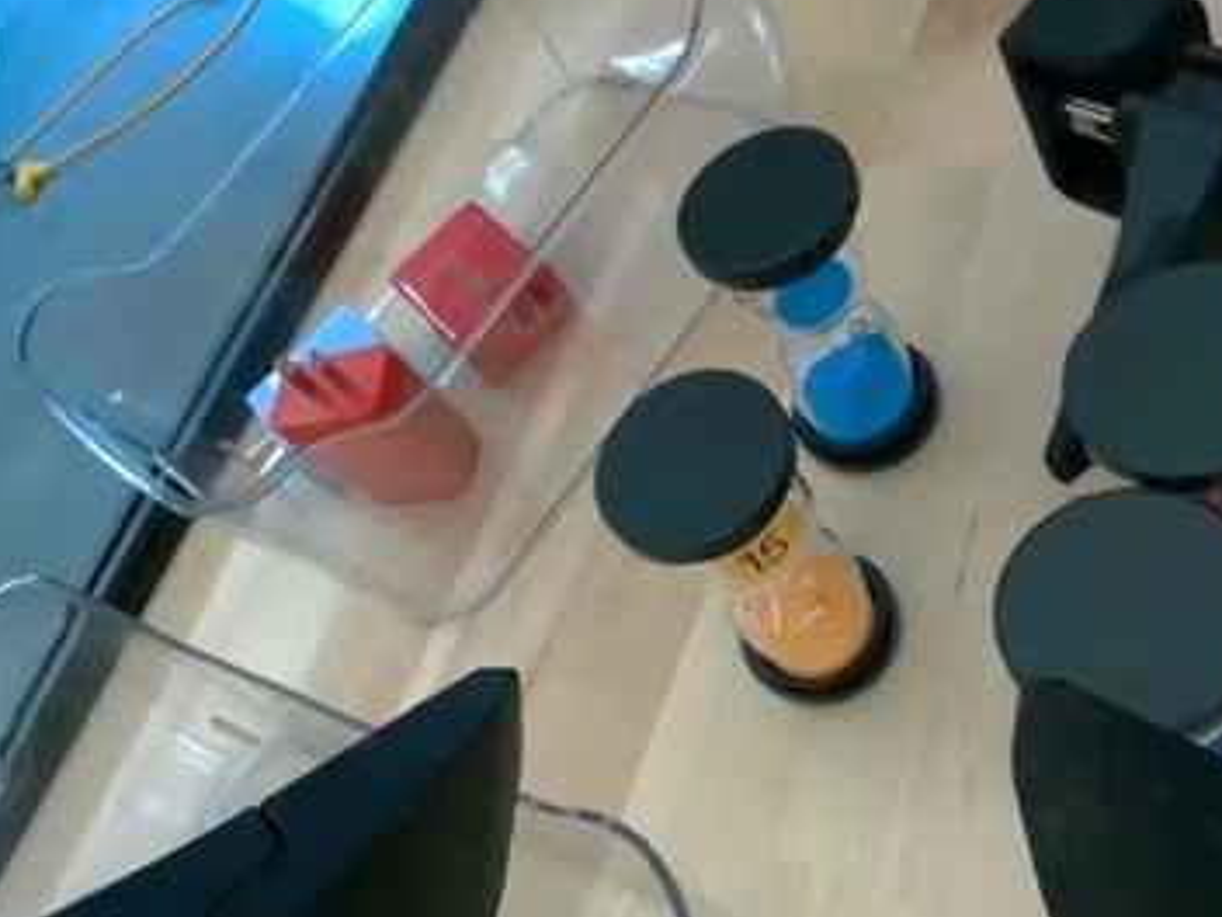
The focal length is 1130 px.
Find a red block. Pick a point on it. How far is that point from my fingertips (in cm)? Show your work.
Where the fingertips would meet: at (763, 722), depth ≈ 11.0 cm
Red block: at (466, 265), depth ≈ 42.1 cm
Forward = object depth - fingertip depth = 42.1 - 11.0 = 31.1 cm
Right of the fingertips ≈ -8.2 cm
Down from the fingertips ≈ -11.7 cm
Distance = √(forward² + right² + down²) = √(31.1² + (-8.2)² + (-11.7)²) = 34.2 cm
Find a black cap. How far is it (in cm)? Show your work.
Pixel: (775, 196)
Edges: (685, 252), (856, 167)
Size in the image = √((856 - 685)² + (252 - 167)²) = 191 px
Real size ≈ 4.6 cm
Distance = focal length · real size / size in the image = 1130 · 4.6 / 191 = 27.2 cm
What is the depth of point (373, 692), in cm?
38.4
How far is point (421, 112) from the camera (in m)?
0.54
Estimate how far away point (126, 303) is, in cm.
42.7
